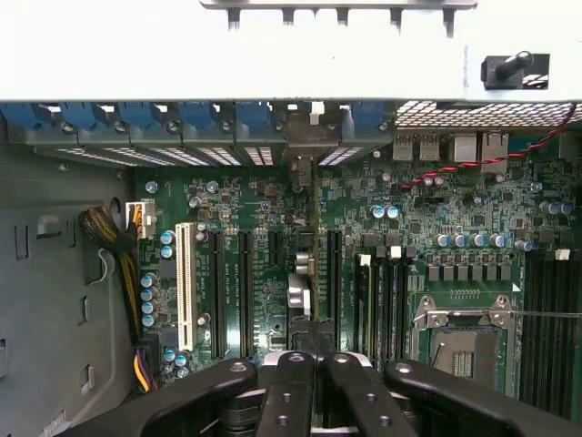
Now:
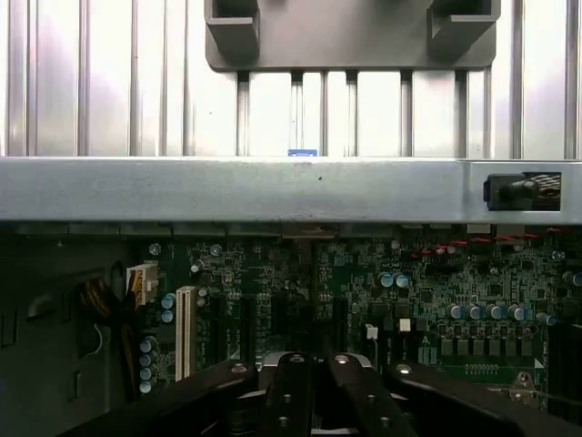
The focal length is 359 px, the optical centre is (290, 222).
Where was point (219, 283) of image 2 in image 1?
[216, 219]
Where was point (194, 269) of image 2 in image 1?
[192, 204]
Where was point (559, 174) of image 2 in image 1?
[548, 56]
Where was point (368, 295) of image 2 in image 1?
[361, 227]
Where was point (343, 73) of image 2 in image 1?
[334, 11]
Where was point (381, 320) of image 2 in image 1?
[373, 249]
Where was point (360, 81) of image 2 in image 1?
[351, 19]
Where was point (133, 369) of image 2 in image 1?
[135, 303]
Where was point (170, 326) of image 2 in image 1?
[170, 261]
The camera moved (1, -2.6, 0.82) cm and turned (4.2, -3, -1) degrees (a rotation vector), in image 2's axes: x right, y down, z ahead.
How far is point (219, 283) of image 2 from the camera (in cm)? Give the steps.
Same point in image 1: (216, 219)
Lens distortion: small
Corrected for the turn = (216, 219) rotated by (-4.2, 3, 1) degrees = (235, 244)
Shift in y = 244 - 283 = -39 px
Pixels from centre = 244 - 222 = 22 px
Depth = (focal length * move down - pixels from centre * move ahead) / shift = (359 * (-2.6) - 22 * 0.82) / (-39) = (-933.4 - 18.04) / (-39) = -951.44 / (-39) = 24.4 cm
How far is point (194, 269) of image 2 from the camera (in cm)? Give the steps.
Same point in image 1: (192, 204)
Lens distortion: small
Corrected for the turn = (192, 204) rotated by (-4.2, 3, 1) degrees = (212, 229)
Shift in y = 229 - 269 = -40 px
Pixels from centre = 229 - 222 = 7 px
Depth = (focal length * move down - pixels from centre * move ahead) / shift = (359 * (-2.6) - 7 * 0.82) / (-40) = (-933.4 - 5.74) / (-40) = -939.14 / (-40) = 23.5 cm
